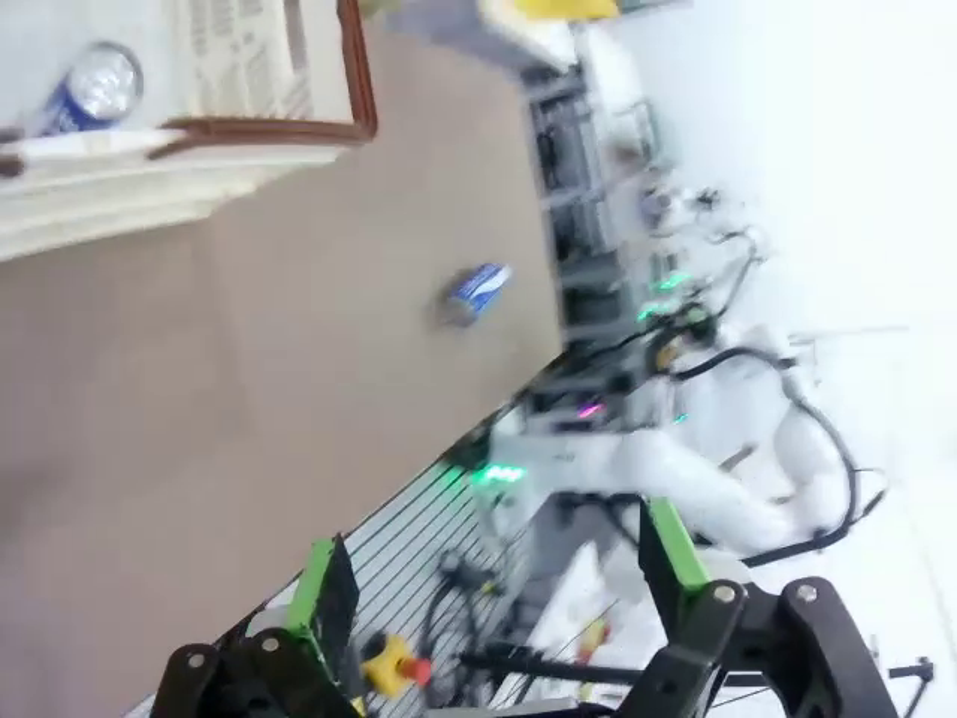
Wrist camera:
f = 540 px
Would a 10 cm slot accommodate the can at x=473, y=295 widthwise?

Yep

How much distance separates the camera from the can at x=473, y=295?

74.4 cm

